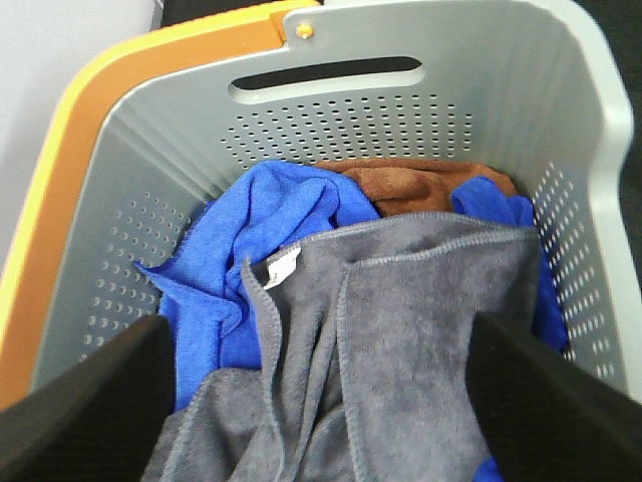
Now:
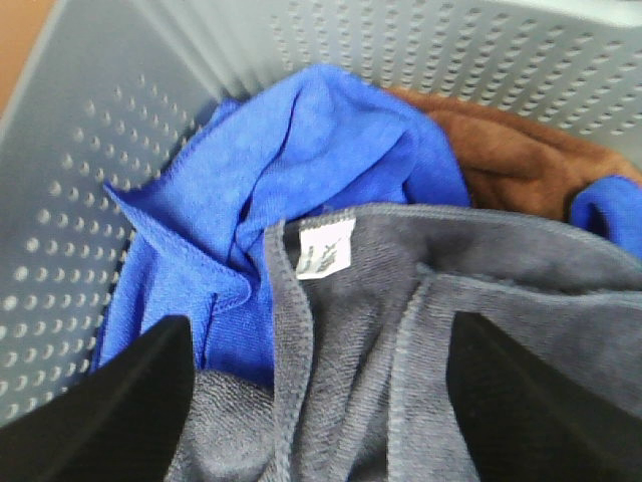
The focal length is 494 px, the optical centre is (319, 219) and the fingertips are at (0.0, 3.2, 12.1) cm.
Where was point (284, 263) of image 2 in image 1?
[253, 281]
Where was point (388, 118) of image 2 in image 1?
[312, 181]
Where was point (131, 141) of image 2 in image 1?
[148, 235]
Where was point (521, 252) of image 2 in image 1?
[407, 236]
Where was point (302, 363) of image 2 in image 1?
[276, 340]
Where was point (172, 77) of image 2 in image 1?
[169, 192]
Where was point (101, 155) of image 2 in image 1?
[131, 245]
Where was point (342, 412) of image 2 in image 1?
[308, 364]
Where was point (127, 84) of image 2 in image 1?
[139, 199]
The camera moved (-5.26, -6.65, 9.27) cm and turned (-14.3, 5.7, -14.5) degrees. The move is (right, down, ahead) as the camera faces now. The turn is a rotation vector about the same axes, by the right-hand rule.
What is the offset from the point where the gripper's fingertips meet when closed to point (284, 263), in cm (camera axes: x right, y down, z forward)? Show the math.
In image 1: (253, 281)
Lens distortion: small
With the camera's turn undone = (253, 281) rotated by (14.3, -5.7, 14.5) degrees = (204, 133)
Disparity in y = 133 - 263 = -130 px
Pixels from centre = 133 - 219 = -86 px
Depth = (focal length · move down - pixels from centre · move ahead) / disparity = (494 · (-6.65) - (-86) · 9.27) / (-130) = (-3285.1 - (-797.22)) / (-130) = -2487.88 / (-130) = 19.1 cm
Right of the camera = (x - centre x) · depth / focal length = (284 - 319) · 19.1 / 494 = -1.4 cm
Down from the camera = (y - centre y) · depth / focal length = (263 - 219) · 19.1 / 494 = 1.7 cm
Offset = (right, down, depth) - fingertips = (-1.4, 1.7, 19.1) - (0.0, 3.2, 12.1) = (-1.4, -1.5, 7.0) cm
Is that point where the fingertips would close? no
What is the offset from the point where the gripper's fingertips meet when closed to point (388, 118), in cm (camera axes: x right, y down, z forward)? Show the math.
In image 1: (312, 181)
Lens distortion: small
With the camera's turn undone = (312, 181) rotated by (14.3, -5.7, 14.5) degrees = (288, 45)
Disparity in x = 288 - 388 = -100 px
Pixels from centre = 288 - 319 = -31 px
Depth = (focal length · move right - pixels from centre · move ahead) / disparity = (494 · (-5.26) - (-31) · 9.27) / (-100) = (-2598.44 - (-287.37)) / (-100) = -2311.07 / (-100) = 23.1 cm
Right of the camera = (x - centre x) · depth / focal length = (388 - 319) · 23.1 / 494 = 3.2 cm
Down from the camera = (y - centre y) · depth / focal length = (118 - 219) · 23.1 / 494 = -4.7 cm
Offset = (right, down, depth) - fingertips = (3.2, -4.7, 23.1) - (0.0, 3.2, 12.1) = (3.2, -7.9, 11.0) cm
Is that point where the fingertips would close? no
